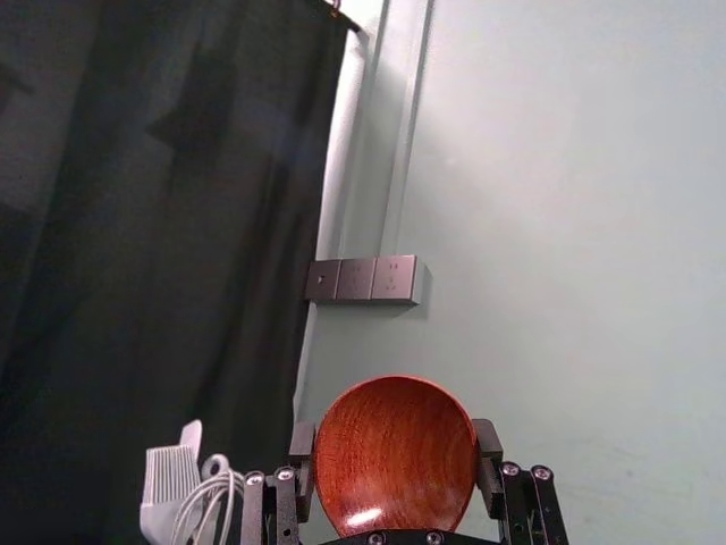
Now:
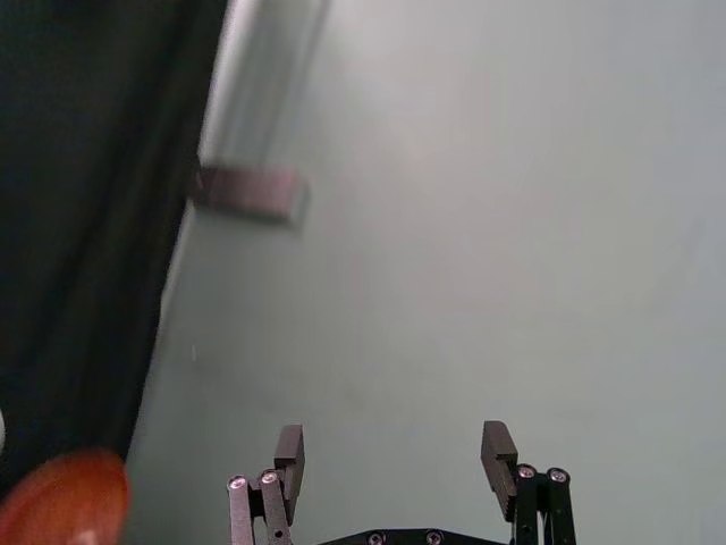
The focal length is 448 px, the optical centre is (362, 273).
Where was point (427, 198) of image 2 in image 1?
[557, 259]
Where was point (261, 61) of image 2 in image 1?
[363, 163]
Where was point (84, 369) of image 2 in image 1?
hidden
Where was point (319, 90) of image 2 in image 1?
[423, 177]
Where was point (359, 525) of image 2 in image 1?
out of view
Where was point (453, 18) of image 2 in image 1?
[546, 90]
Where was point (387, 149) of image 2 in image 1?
[503, 219]
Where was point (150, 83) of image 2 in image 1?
[271, 197]
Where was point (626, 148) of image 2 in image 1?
out of view
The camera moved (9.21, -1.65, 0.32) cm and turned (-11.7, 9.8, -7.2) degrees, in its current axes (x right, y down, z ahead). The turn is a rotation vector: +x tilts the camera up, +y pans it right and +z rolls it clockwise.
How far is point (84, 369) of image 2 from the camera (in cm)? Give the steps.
Match in image 1: hidden, so can't triangulate
Estimated depth ≈ 85.4 cm
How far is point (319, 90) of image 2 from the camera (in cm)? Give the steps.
Match in image 1: (423, 177)
Lens distortion: small
Corrected for the turn = (423, 177) rotated by (11.7, -9.8, 7.2) degrees = (366, 81)
Shift in x = 366 - 319 = 47 px
Pixels from centre = 366 - 362 = 4 px
Depth = (focal length · move right - pixels from centre · move ahead) / shift = (448 · 9.21 - 4 · 0.32) / 47 = (4126.08 - 1.28) / 47 = 4124.8 / 47 = 87.8 cm
